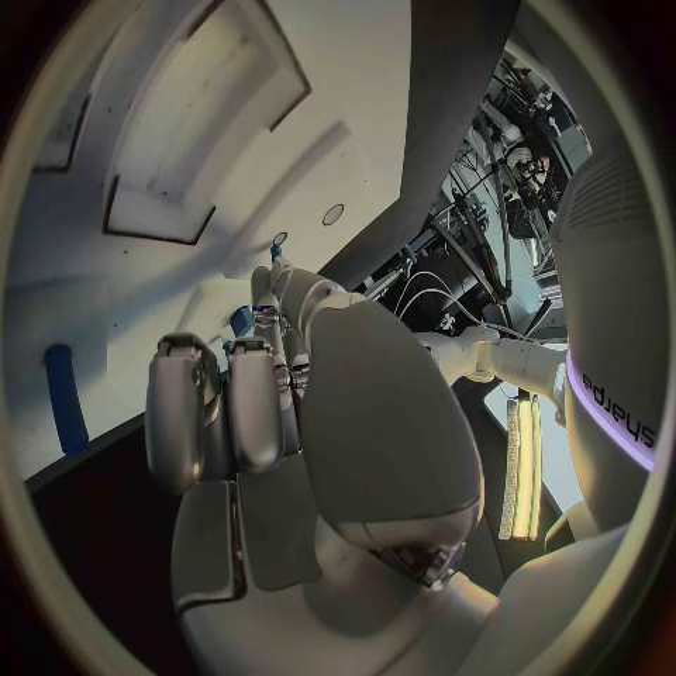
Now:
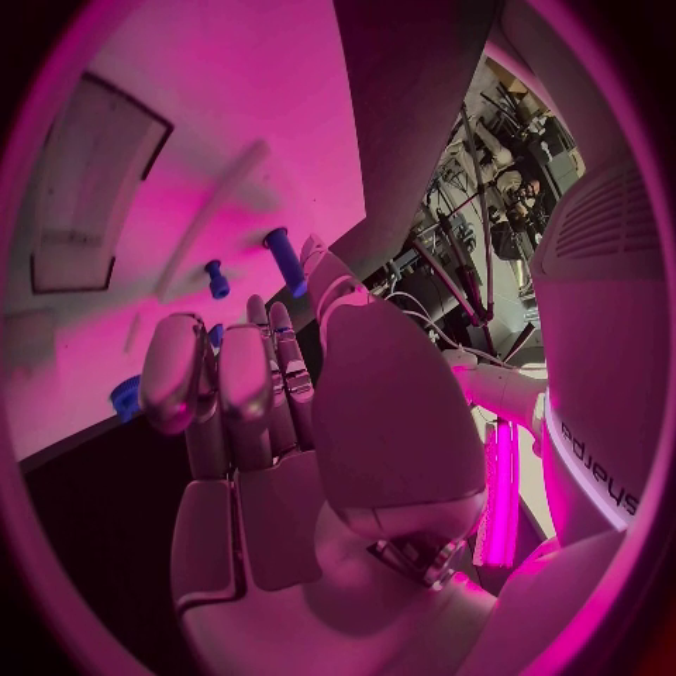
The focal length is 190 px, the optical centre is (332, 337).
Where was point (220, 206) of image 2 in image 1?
[300, 178]
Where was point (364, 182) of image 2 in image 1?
[403, 165]
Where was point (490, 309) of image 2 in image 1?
[509, 286]
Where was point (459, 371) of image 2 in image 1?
[483, 345]
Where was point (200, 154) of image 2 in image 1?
[297, 125]
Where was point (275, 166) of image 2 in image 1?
[346, 147]
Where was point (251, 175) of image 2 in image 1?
[328, 153]
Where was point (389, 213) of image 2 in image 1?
[416, 194]
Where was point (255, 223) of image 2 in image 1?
[321, 198]
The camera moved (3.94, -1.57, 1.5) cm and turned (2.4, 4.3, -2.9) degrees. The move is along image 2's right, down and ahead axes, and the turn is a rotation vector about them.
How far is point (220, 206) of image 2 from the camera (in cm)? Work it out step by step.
Match in image 1: (300, 178)
Lens distortion: too large to triangulate
Depth ≈ 8.6 cm
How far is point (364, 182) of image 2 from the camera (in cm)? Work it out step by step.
Match in image 1: (403, 165)
Lens distortion: too large to triangulate
Depth ≈ 15.9 cm
